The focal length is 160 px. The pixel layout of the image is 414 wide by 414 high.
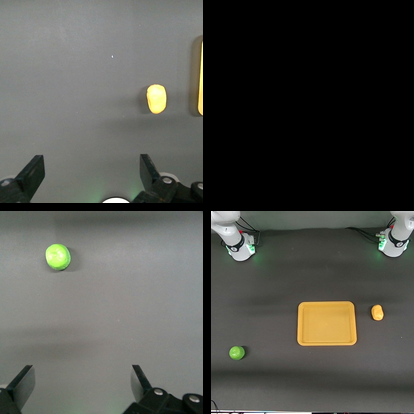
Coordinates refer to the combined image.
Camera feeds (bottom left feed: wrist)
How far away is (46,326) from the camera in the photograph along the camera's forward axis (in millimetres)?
566

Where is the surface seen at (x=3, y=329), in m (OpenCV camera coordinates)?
(-0.349, 0.063, 0.558)

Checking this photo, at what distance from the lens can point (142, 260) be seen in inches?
21.50

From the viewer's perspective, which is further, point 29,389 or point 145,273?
point 145,273

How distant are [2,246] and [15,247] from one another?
4.3 centimetres

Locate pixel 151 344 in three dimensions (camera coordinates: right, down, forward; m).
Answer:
(0.181, 0.117, 0.605)

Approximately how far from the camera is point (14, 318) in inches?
21.77

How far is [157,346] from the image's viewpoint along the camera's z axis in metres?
0.608

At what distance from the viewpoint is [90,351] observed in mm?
595

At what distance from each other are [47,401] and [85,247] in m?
0.586

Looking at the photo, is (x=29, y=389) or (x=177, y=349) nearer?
(x=29, y=389)

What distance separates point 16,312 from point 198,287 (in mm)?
629

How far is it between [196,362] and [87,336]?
41.9 centimetres

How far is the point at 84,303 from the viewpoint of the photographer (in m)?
0.560

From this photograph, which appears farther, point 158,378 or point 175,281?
point 158,378

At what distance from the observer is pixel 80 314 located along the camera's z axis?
56.6cm

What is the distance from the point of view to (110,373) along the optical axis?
24.28 inches
